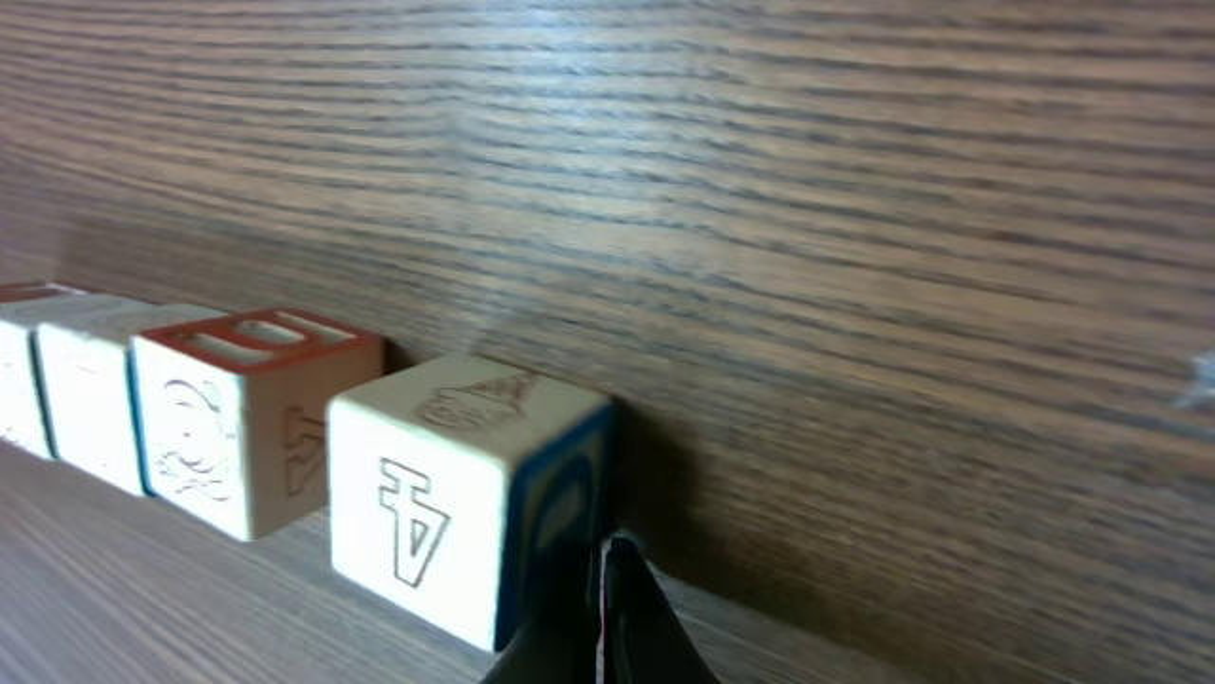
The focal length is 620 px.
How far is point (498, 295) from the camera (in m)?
0.104
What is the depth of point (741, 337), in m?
0.087
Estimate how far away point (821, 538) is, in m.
0.088
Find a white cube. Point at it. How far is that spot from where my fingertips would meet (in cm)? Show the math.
Where the fingertips would meet: at (600, 566), depth ~ 9.5 cm
White cube: at (466, 437), depth ~ 7.8 cm
Forward = object depth - fingertip depth = 7.8 - 9.5 = -1.7 cm
Right of the fingertips ~ -1.7 cm
Down from the fingertips ~ -2.2 cm
Straight-line distance = sqrt(forward**2 + right**2 + down**2) = sqrt((-1.7)**2 + (-1.7)**2 + (-2.2)**2) = 3.3 cm
